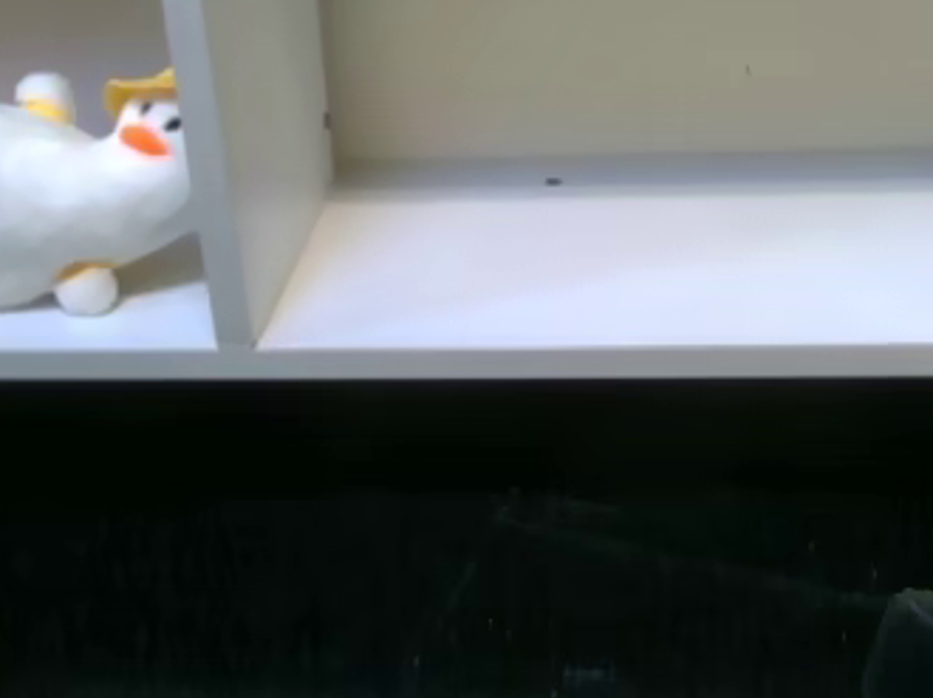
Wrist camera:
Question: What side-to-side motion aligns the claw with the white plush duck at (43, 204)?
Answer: Left 165 millimetres.

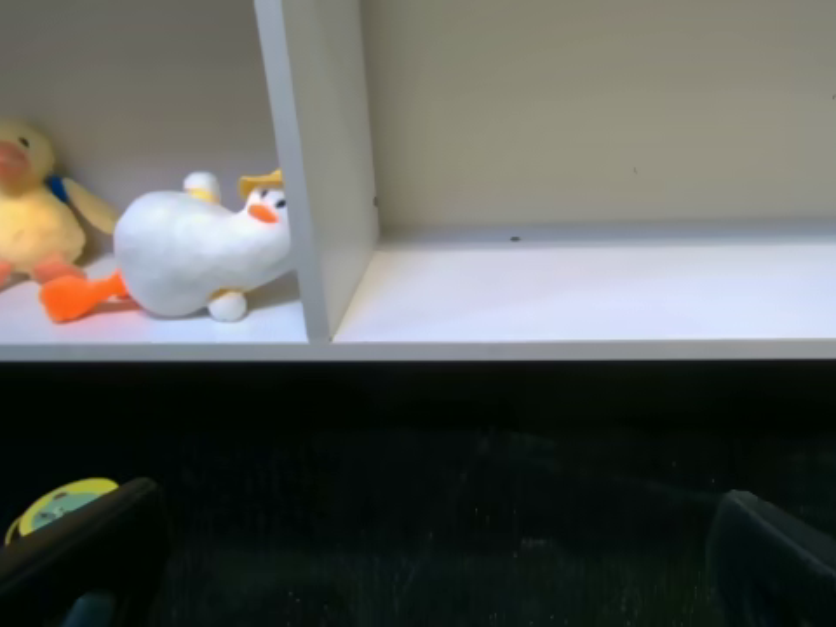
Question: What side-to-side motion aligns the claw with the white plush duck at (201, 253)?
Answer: Left 165 millimetres.

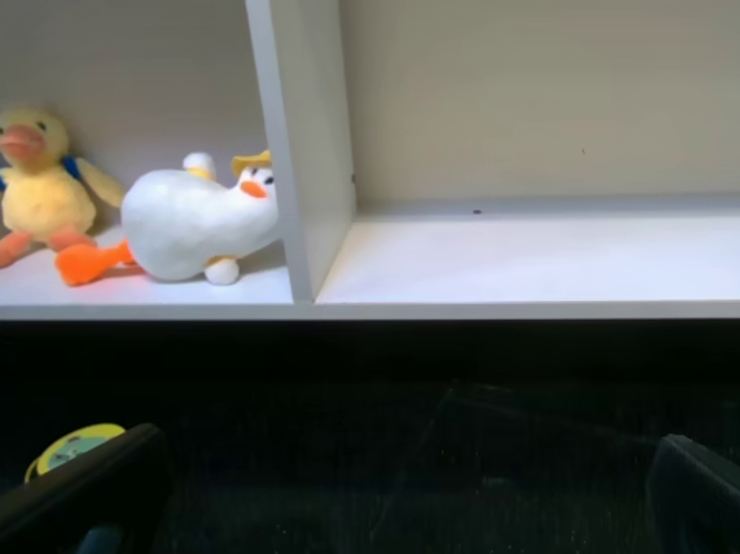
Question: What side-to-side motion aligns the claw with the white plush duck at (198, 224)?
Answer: Left 165 millimetres.

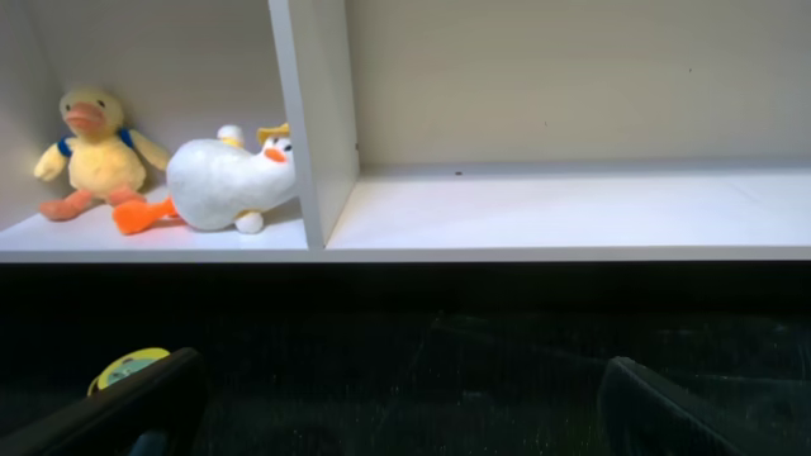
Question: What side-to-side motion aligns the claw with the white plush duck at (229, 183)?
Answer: Left 165 millimetres.

